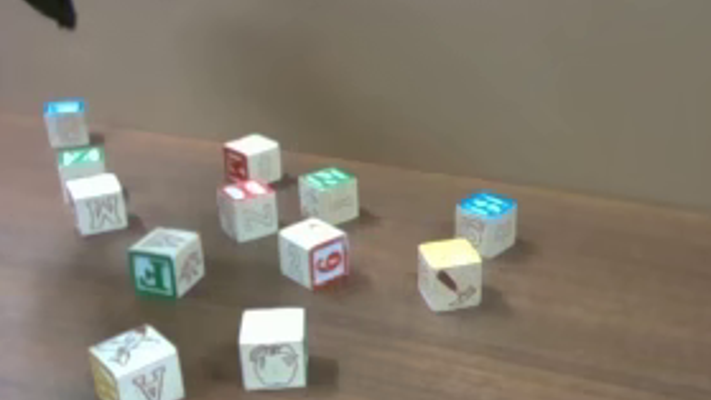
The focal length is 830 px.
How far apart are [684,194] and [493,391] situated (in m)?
0.28

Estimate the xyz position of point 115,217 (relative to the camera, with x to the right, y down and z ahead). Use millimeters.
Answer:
(-156, 12, 585)

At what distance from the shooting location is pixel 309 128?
2.326ft

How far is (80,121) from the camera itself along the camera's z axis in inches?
29.04

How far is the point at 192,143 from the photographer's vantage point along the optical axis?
0.74m

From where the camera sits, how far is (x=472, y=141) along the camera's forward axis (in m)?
0.65

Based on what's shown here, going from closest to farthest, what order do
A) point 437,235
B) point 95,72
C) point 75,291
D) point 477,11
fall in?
point 75,291 → point 437,235 → point 477,11 → point 95,72

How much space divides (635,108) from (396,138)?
0.642 feet

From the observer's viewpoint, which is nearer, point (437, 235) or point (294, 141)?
point (437, 235)

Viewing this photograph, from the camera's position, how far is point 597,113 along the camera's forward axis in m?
0.60

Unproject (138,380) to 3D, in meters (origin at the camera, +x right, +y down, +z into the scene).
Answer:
(-0.097, 0.083, 0.399)

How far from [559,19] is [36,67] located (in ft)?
1.58

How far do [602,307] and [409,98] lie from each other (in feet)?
0.84

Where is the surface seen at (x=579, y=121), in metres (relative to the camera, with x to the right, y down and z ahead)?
(0.169, -0.060, 0.607)

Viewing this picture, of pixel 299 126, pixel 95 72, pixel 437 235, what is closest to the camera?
pixel 437 235

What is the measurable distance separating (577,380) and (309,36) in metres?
0.37

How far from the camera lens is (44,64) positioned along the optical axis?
2.620 feet

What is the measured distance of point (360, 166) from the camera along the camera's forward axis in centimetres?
68.9

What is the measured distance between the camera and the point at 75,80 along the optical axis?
79.2 centimetres

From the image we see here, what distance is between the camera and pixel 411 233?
57.1 cm

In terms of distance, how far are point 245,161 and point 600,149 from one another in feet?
0.87

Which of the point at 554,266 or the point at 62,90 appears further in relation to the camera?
the point at 62,90

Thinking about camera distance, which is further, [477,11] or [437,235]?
[477,11]
